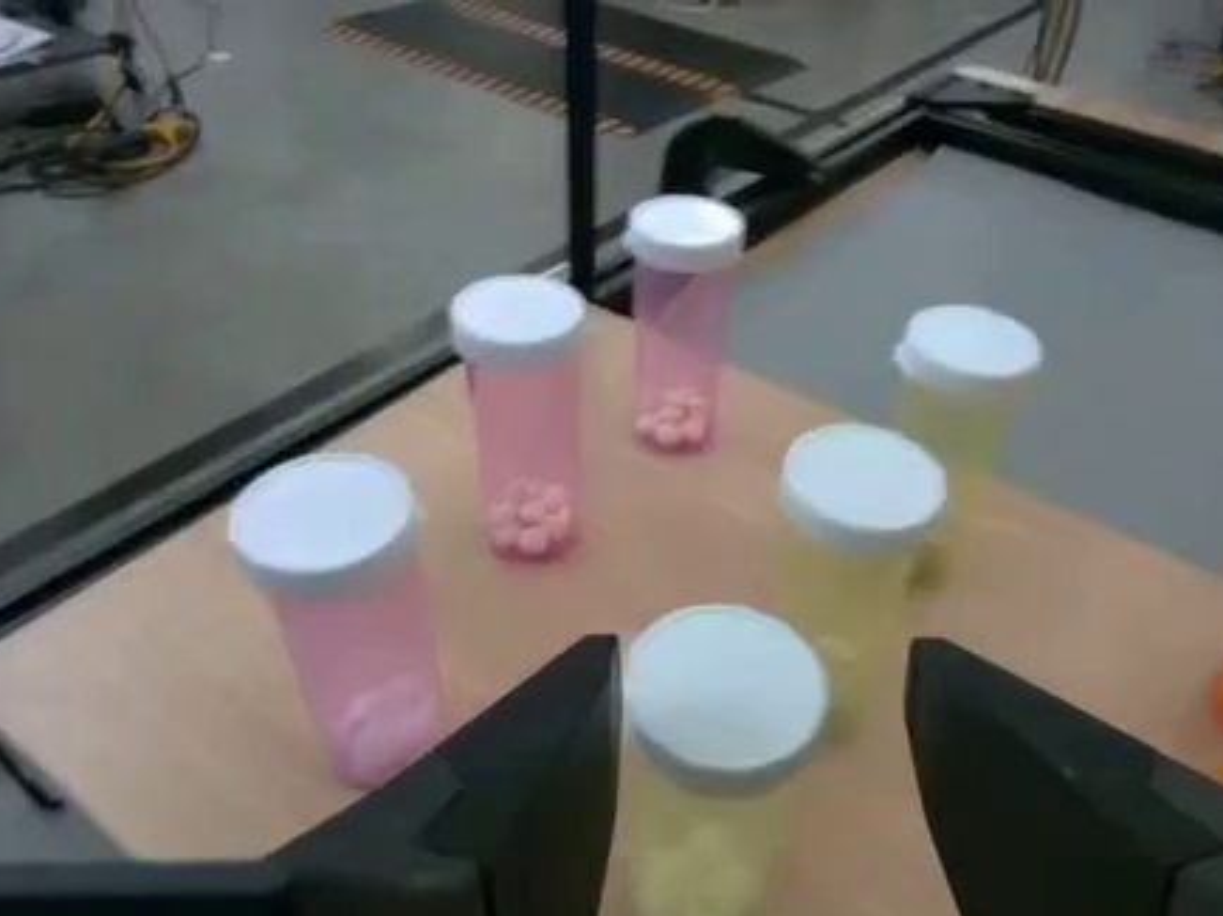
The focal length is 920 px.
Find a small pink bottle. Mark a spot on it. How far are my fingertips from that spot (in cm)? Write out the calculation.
Where the fingertips would meet: at (768, 675), depth ≈ 11.0 cm
Small pink bottle: at (686, 229), depth ≈ 19.6 cm
Forward = object depth - fingertip depth = 19.6 - 11.0 = 8.6 cm
Right of the fingertips ≈ -1.0 cm
Down from the fingertips ≈ -8.1 cm
Distance = √(forward² + right² + down²) = √(8.6² + (-1.0)² + (-8.1)²) = 11.9 cm
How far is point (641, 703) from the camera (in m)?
0.100
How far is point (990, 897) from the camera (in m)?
0.083
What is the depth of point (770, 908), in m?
0.130
